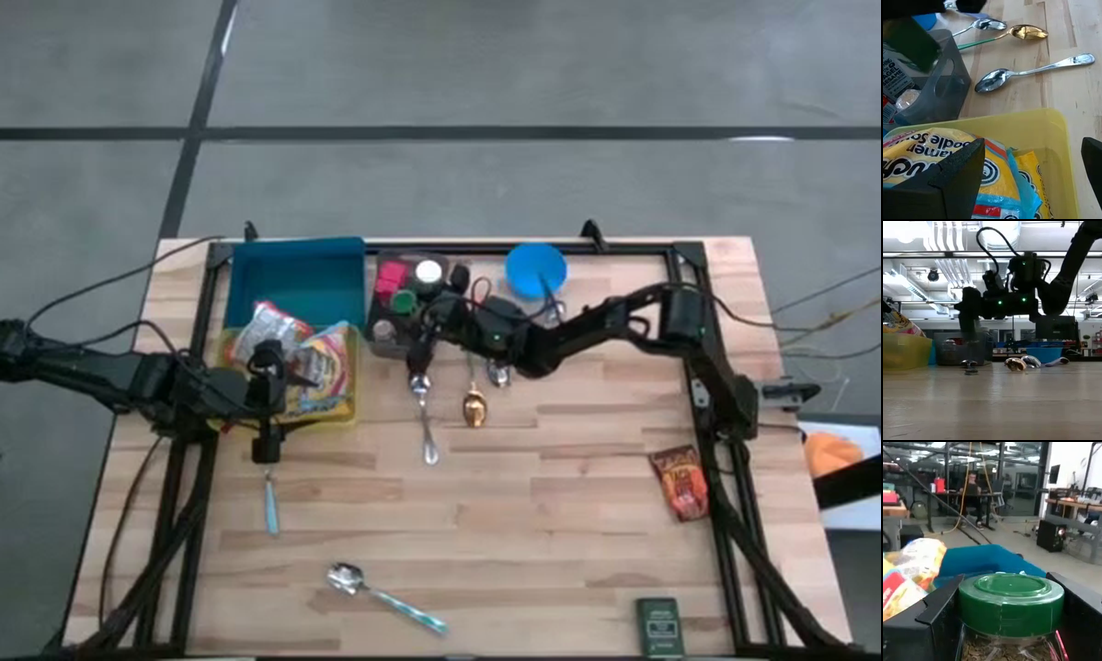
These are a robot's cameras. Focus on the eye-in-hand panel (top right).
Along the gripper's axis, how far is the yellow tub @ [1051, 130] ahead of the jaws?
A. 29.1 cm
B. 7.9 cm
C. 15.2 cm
B. 7.9 cm
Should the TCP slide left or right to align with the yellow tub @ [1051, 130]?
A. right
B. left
A. right
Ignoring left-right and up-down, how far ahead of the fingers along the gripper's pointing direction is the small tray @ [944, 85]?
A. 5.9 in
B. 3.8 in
A. 5.9 in
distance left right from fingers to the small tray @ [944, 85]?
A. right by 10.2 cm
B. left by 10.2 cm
B. left by 10.2 cm
